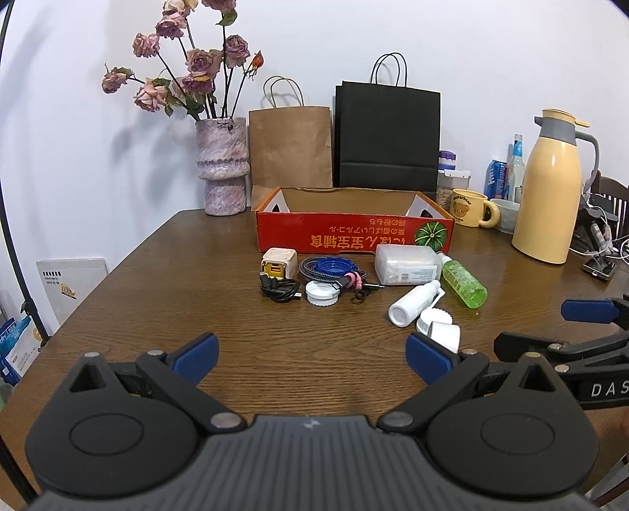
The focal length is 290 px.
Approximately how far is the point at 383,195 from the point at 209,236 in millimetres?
398

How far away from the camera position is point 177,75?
2.065ft

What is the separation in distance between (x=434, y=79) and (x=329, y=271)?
695mm

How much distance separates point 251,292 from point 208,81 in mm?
448

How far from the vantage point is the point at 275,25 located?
59.3 centimetres

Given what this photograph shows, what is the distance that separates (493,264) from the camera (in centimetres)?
45.8

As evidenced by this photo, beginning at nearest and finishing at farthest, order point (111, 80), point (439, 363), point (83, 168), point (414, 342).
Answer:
point (439, 363), point (414, 342), point (111, 80), point (83, 168)

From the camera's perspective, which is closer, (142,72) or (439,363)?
(439,363)

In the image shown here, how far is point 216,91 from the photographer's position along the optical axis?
0.66 m

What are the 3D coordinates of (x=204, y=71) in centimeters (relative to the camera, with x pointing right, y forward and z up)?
(-21.9, 47.0, 38.5)

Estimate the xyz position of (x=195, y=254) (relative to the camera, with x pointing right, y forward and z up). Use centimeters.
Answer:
(-20.6, 48.7, 1.4)

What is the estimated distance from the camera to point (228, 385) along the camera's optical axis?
0.760 ft

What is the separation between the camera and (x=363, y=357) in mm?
267

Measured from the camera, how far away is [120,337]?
27.8 centimetres

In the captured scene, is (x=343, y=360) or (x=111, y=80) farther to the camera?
(x=111, y=80)

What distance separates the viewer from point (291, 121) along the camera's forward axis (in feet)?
2.18

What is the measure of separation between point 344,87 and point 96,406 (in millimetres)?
712

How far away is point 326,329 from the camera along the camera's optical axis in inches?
12.10

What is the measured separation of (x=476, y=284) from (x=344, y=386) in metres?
0.22

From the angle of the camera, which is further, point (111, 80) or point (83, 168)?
point (83, 168)

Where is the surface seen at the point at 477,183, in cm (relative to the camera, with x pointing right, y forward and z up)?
(52.6, 81.2, 25.5)

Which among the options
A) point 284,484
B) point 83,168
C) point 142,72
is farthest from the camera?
point 83,168

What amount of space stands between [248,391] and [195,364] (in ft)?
0.43
